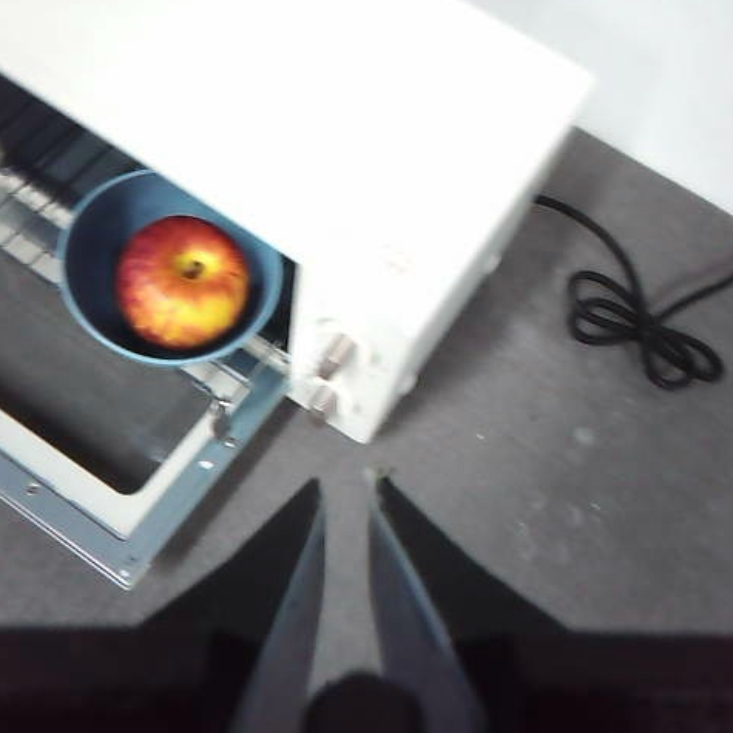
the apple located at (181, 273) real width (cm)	7.0
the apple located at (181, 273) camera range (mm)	375
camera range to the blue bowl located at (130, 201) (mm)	408
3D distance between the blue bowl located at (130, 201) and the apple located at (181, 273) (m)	0.068
